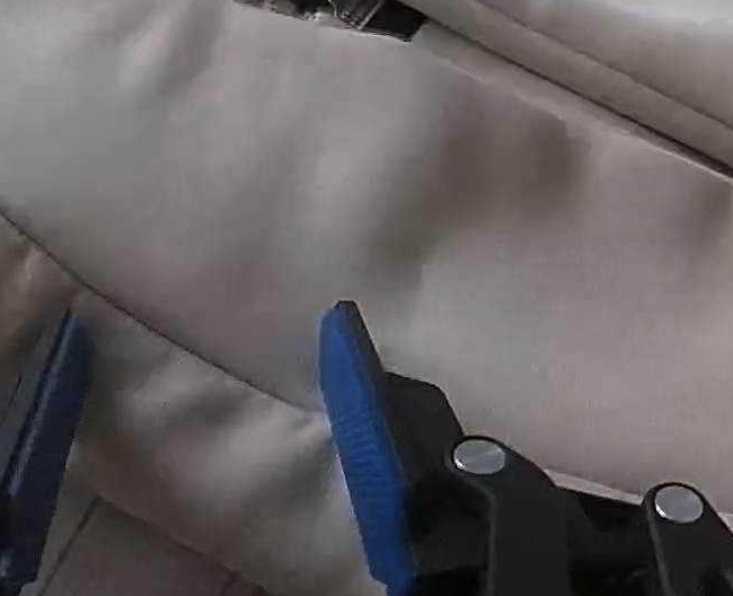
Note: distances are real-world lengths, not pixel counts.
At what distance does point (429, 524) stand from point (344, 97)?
107 millimetres

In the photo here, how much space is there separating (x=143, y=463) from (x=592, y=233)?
10.5 centimetres

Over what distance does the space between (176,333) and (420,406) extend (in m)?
0.057

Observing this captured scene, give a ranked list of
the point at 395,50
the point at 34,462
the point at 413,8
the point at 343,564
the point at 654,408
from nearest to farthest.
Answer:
the point at 34,462 → the point at 343,564 → the point at 654,408 → the point at 395,50 → the point at 413,8

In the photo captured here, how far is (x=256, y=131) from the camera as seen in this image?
0.152m

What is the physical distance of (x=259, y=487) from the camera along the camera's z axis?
0.119m

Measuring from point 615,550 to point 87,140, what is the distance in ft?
0.442

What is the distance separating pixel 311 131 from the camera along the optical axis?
0.153 m

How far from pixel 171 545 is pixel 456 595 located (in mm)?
69

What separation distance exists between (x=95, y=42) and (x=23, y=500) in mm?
131

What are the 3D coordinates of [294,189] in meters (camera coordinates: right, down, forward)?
(-0.015, -0.023, 0.147)

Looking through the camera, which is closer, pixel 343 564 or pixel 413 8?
pixel 343 564

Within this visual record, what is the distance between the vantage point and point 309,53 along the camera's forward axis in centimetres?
16.2

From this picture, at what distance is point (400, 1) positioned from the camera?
191 mm

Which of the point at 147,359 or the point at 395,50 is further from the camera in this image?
the point at 395,50

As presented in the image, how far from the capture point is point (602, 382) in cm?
13.8

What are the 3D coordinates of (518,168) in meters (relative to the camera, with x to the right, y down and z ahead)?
(0.035, -0.028, 0.154)

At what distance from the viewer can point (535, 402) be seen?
0.136 m

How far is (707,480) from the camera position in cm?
12.8

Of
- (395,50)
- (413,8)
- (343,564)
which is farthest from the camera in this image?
(413,8)

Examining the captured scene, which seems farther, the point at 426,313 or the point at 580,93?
the point at 580,93

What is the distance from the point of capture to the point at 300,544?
0.116 meters

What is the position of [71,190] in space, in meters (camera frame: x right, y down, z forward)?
(-0.064, -0.023, 0.140)
